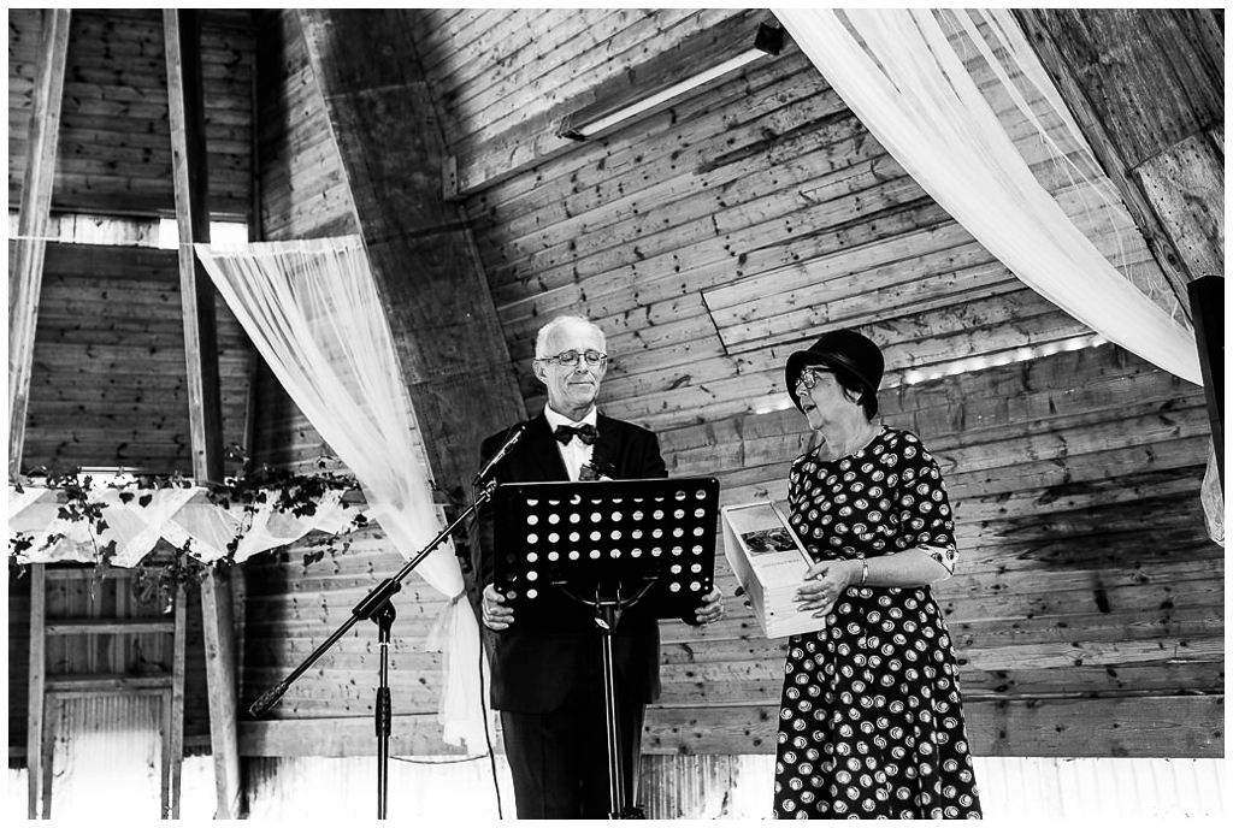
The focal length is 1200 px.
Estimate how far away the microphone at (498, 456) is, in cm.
265.8
